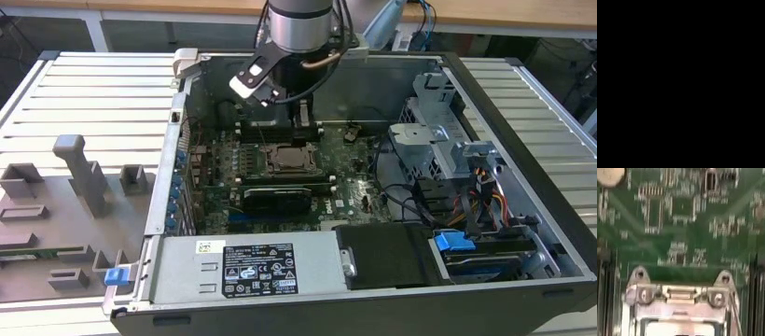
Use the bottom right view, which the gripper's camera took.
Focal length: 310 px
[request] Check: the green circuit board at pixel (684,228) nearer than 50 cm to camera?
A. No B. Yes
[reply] B
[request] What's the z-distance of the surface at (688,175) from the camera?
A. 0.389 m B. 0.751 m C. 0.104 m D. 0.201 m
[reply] D
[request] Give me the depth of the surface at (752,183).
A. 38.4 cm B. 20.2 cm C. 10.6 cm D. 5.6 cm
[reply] B
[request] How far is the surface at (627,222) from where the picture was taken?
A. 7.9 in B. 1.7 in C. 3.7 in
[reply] A
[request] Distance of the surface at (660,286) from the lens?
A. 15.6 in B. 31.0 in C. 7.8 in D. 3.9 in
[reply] C
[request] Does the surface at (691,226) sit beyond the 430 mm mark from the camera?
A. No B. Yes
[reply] A
